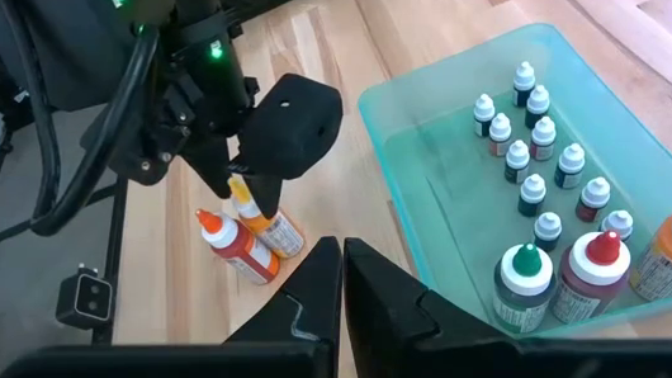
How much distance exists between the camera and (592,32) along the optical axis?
1.457 feet

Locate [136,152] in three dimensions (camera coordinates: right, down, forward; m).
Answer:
(-0.110, -0.020, 0.220)

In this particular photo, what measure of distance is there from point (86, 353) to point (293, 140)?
0.650 feet

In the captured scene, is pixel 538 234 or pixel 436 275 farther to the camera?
pixel 436 275

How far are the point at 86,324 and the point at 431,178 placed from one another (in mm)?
380

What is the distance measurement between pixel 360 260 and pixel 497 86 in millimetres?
392

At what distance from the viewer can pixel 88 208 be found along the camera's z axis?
1.834 meters

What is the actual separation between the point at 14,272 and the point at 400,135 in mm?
2067

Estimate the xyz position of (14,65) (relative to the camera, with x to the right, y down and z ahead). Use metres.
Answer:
(-0.141, -0.054, 0.170)

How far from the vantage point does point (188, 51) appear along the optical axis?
0.760ft

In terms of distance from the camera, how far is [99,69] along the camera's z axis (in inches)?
6.84

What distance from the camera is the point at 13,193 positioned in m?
2.097

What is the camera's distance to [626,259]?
0.237 m

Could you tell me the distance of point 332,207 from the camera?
427 mm

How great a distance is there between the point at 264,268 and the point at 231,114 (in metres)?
0.171

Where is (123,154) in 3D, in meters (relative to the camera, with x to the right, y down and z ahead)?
(-0.115, -0.019, 0.216)

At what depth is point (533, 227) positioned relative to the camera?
358mm

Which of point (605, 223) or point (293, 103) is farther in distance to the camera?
point (605, 223)

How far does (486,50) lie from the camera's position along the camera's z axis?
39.5cm

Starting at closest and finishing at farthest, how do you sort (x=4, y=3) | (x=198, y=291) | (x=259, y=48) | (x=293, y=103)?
(x=4, y=3) → (x=293, y=103) → (x=198, y=291) → (x=259, y=48)

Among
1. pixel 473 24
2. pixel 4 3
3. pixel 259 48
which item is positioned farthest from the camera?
pixel 259 48

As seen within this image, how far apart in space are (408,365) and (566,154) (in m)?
0.332

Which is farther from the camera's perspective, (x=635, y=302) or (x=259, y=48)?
(x=259, y=48)
